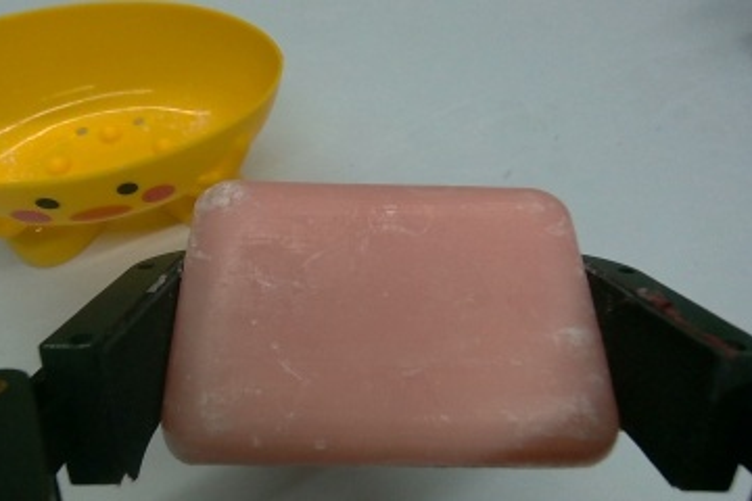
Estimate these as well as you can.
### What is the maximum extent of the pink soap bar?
0.071 metres.

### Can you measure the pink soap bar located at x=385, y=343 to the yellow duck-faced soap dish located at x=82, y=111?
0.153 metres.

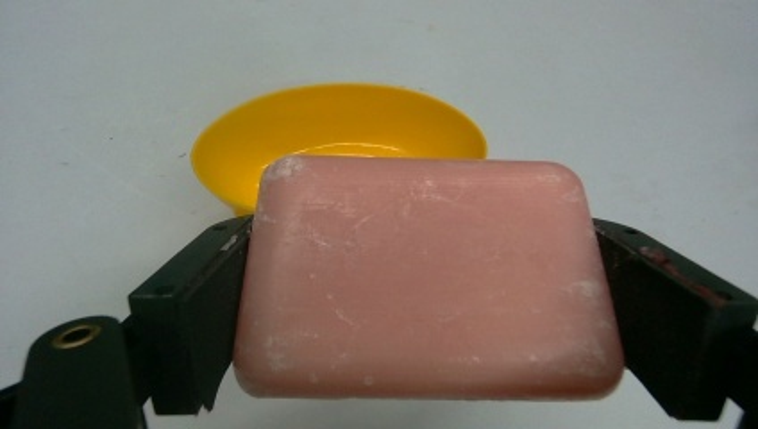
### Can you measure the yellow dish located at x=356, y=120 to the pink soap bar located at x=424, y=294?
0.139 metres.

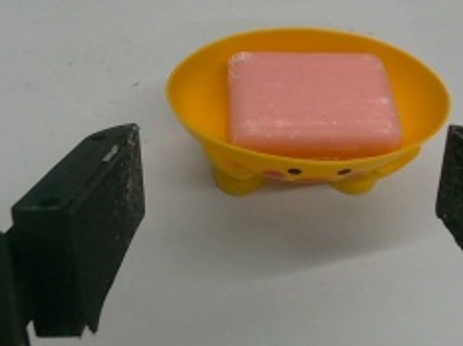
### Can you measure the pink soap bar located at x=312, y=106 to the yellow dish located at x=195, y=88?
0.055 metres.

